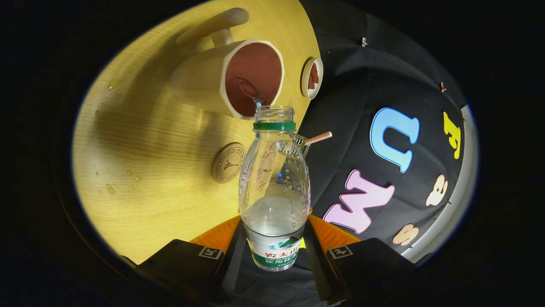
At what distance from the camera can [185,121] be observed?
149 mm

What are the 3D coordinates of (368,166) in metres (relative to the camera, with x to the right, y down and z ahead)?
(0.419, 0.039, 0.542)

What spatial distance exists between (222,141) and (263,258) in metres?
0.204

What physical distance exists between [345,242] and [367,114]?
2.279ft

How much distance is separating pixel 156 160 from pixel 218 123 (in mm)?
115

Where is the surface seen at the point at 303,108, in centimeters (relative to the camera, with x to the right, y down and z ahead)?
(11.7, -25.4, 56.9)

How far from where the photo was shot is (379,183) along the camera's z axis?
517 mm

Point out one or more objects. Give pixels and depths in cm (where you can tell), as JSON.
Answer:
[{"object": "small white dish", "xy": [312, 78], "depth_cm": 43.9}, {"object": "pale wooden table", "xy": [140, 179]}, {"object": "round cork coaster", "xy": [228, 163], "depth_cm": 23.7}, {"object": "clear plastic water bottle", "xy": [274, 187]}, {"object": "cream mug", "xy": [204, 81]}]

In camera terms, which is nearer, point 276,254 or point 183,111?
point 276,254

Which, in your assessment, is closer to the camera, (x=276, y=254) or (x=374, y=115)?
(x=276, y=254)

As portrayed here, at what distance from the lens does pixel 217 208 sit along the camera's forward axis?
25.0cm

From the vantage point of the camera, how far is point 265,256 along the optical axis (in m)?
0.107

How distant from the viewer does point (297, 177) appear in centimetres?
9.7

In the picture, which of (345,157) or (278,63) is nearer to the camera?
(278,63)

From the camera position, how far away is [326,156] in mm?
610

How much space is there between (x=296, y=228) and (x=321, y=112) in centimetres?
65.5

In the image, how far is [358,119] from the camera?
0.563 meters

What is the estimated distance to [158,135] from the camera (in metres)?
0.119
